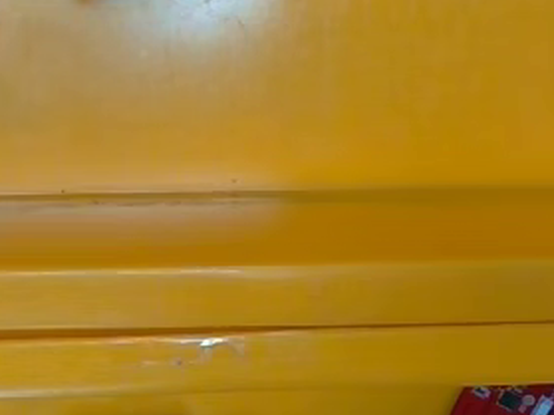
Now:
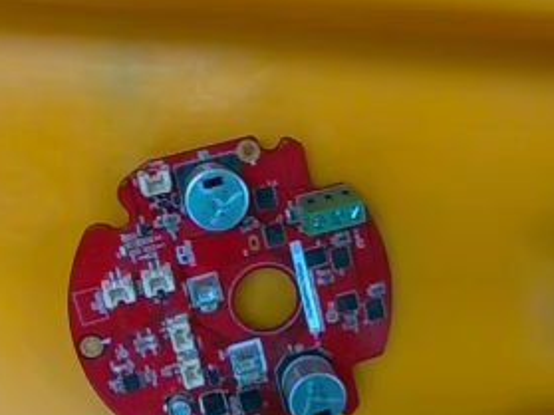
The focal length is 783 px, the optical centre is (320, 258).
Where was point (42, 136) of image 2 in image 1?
out of view
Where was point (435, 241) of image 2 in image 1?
out of view
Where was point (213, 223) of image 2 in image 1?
out of view
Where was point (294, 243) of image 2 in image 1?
out of view
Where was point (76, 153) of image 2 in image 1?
out of view
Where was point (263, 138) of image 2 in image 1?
out of view
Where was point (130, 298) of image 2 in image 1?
out of view
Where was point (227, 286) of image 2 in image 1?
out of view
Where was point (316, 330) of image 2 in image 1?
out of view
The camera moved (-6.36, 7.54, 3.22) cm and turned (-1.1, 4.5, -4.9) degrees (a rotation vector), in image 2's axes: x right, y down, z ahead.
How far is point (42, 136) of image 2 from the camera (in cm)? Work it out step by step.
Same point in image 1: out of view, so can't triangulate
Depth ≈ 21.4 cm
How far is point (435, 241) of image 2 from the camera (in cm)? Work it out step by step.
Same point in image 1: out of view, so can't triangulate
Depth ≈ 23.0 cm
